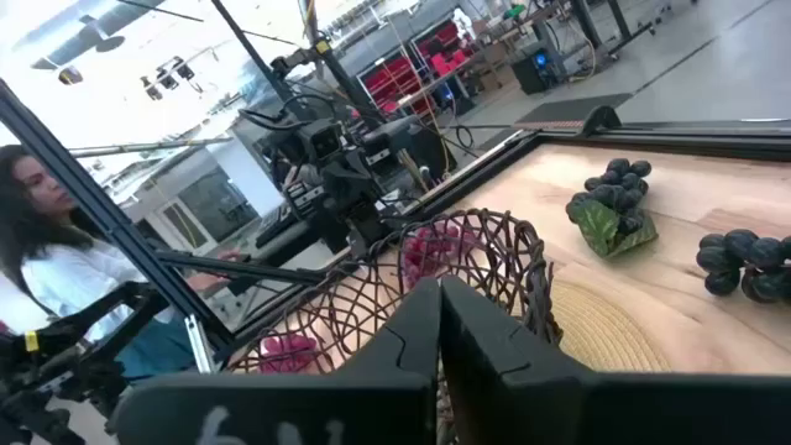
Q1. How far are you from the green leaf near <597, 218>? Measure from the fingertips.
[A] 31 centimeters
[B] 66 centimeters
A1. A

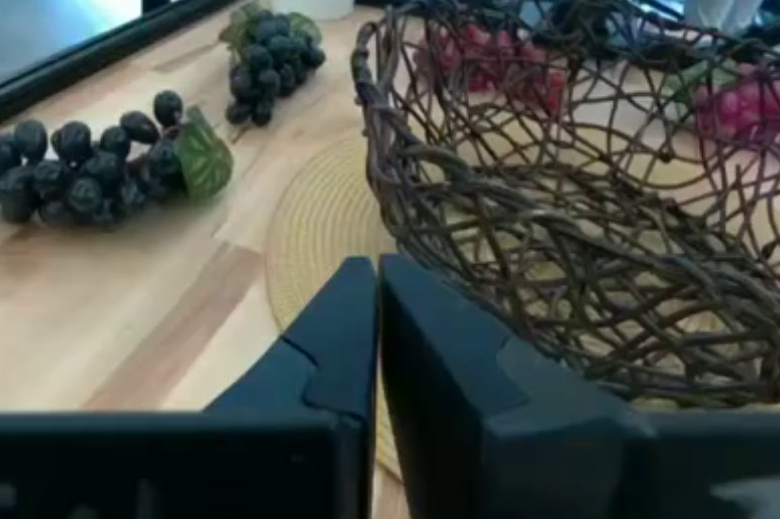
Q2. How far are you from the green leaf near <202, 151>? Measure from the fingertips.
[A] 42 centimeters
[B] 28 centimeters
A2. B

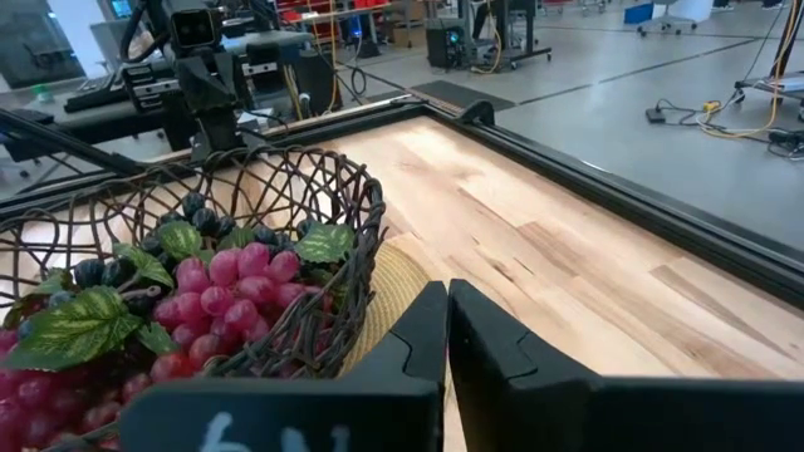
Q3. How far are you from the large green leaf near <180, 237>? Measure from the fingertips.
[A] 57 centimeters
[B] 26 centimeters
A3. B

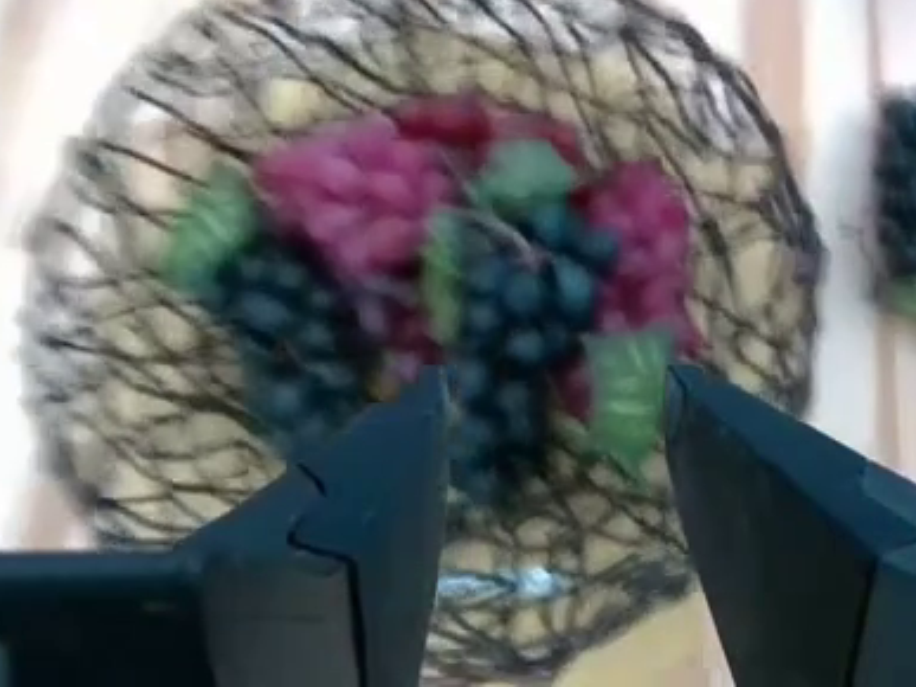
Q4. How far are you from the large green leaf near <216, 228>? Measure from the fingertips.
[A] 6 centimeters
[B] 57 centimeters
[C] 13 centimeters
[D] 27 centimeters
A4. D

